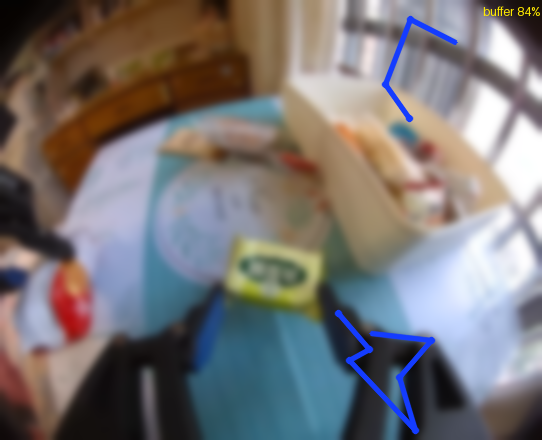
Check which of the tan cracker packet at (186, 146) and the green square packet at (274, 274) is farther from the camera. tan cracker packet
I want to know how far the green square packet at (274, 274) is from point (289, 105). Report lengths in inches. 10.2
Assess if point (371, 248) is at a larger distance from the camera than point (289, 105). no
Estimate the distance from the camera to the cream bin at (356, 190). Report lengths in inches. 5.9
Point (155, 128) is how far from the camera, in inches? 14.1
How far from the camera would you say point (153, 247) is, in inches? 7.7
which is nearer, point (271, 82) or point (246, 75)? point (271, 82)
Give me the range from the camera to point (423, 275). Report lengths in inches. 6.7
